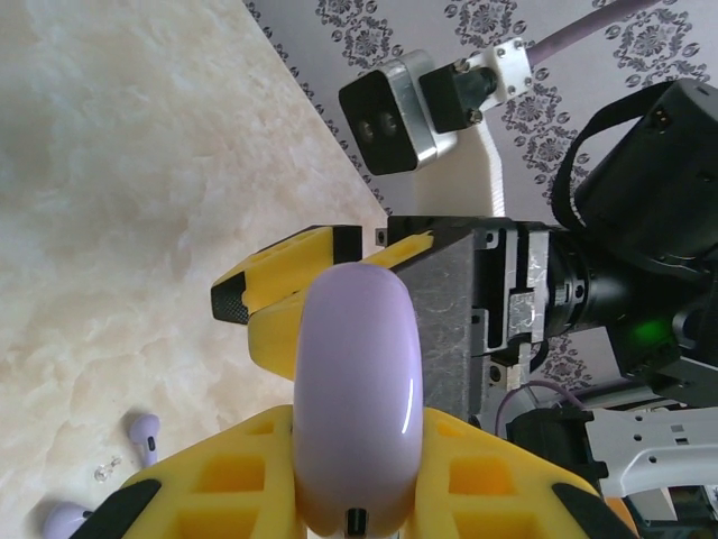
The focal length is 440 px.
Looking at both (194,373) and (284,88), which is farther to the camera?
(284,88)

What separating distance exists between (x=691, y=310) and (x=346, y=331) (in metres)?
0.21

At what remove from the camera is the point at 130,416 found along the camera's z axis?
0.784ft

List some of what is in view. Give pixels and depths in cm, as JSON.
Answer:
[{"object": "lilac case", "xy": [357, 393], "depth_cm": 6.2}]

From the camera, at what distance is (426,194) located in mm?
195

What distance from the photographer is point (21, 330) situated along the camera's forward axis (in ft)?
0.70

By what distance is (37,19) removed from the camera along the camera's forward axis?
0.929ft

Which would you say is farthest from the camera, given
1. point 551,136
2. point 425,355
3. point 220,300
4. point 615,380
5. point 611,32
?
point 615,380

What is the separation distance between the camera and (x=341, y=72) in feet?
1.93

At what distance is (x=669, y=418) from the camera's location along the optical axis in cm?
36.4

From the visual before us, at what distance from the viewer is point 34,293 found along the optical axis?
224 mm

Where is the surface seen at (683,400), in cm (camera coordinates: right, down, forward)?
(16.7, 6.4, 21.9)

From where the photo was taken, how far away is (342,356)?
64 mm

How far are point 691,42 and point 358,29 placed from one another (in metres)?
0.37

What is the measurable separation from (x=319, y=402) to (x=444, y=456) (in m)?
0.02

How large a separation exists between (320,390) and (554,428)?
0.40 metres

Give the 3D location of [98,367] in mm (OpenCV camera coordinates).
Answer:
(-136, 51, 235)

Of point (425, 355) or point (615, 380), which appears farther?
point (615, 380)
